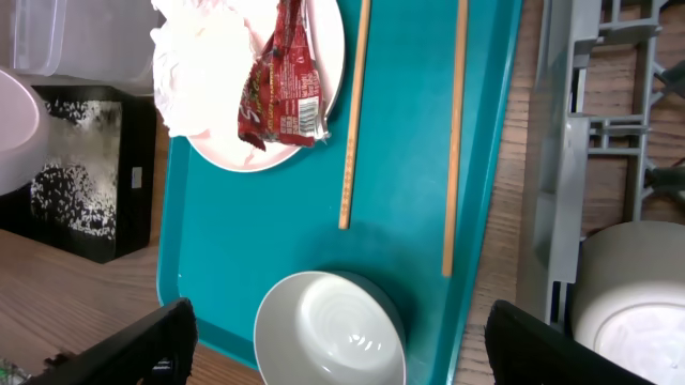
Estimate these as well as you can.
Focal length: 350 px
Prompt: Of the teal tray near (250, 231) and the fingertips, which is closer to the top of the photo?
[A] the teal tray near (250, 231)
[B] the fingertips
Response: [A]

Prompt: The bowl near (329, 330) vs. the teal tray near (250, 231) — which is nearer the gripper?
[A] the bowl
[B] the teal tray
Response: [A]

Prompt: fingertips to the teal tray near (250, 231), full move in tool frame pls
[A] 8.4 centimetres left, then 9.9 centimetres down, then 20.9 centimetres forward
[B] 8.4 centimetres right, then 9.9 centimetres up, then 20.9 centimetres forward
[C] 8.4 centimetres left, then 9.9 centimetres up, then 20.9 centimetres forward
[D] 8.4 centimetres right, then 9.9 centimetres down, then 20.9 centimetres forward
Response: [A]

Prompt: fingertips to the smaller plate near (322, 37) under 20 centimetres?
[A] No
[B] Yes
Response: [A]

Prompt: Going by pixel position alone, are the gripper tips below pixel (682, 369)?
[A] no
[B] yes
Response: [A]

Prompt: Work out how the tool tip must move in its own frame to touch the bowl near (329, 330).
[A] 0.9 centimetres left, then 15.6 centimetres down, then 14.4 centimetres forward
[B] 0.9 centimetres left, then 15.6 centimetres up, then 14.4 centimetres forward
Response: [A]

